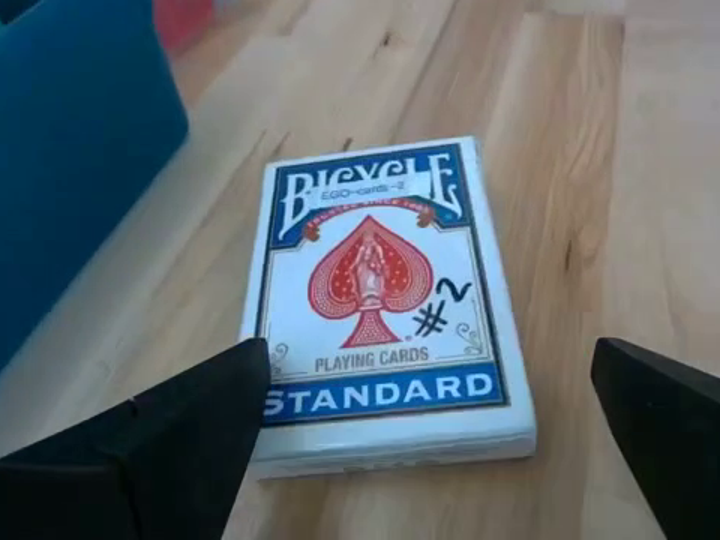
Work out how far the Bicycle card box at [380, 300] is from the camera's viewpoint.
115 millimeters.
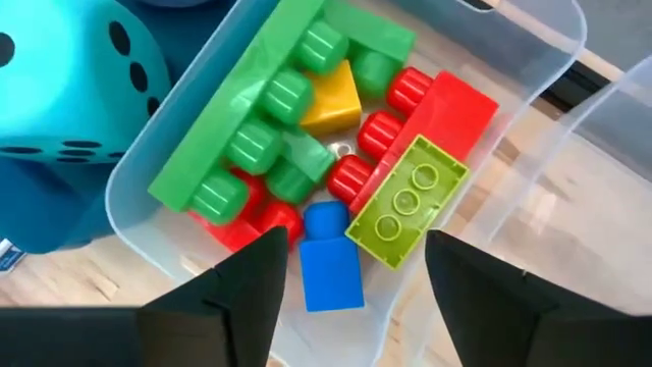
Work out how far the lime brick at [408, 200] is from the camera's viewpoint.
171 millimeters.
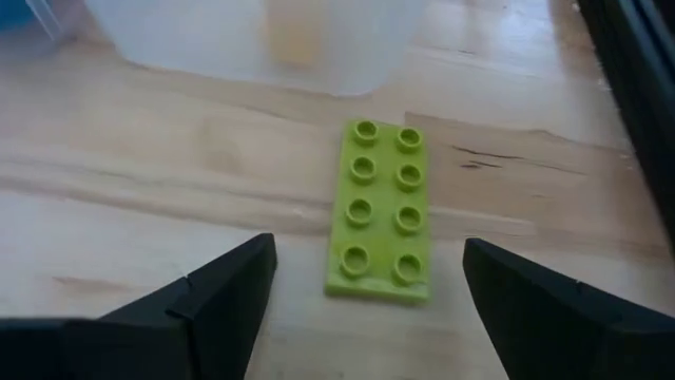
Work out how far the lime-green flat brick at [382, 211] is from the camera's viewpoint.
116 millimeters.
